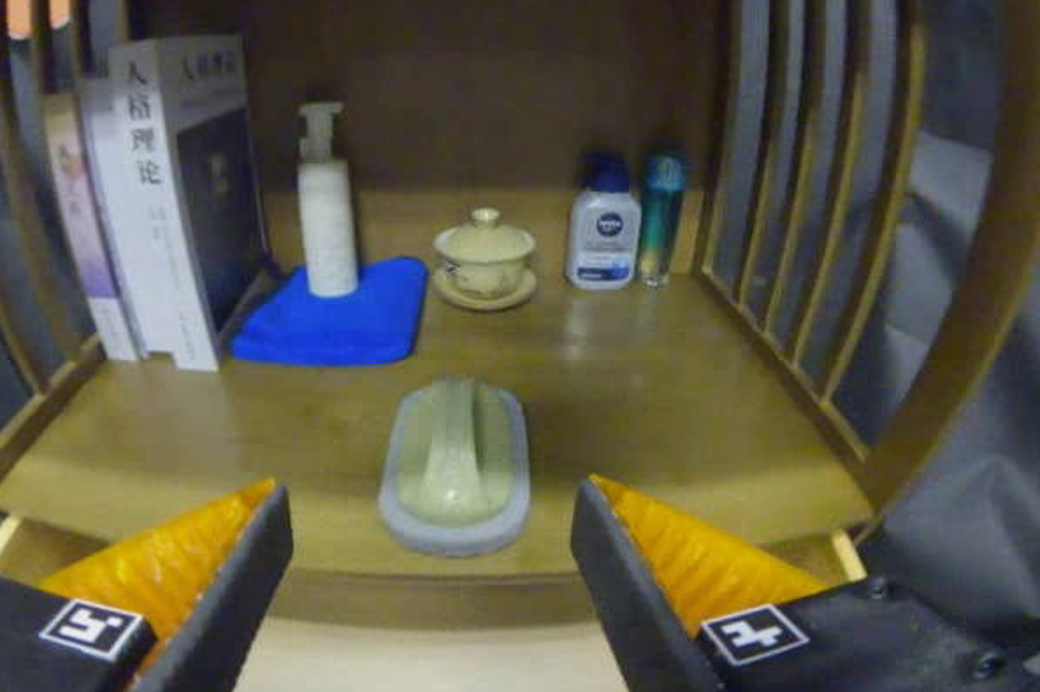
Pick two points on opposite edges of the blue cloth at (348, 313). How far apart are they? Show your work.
Actual span ≈ 14.5 cm
Edges: (245, 324), (420, 307)
Span in pixels = √((420 − 245)² + (324 − 307)²) = 176 px
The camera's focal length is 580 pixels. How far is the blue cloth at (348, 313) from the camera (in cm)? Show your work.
Depth = focal length × actual span ÷ span in pixels = 580 × 14.5 ÷ 176 = 47.8 cm
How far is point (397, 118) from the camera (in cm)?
49.4
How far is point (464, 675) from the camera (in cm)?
28.4
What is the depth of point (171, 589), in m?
0.087
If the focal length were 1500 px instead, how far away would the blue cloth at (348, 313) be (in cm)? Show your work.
Depth = focal length × actual span ÷ span in pixels = 1500 × 14.5 ÷ 176 = 123.6 cm
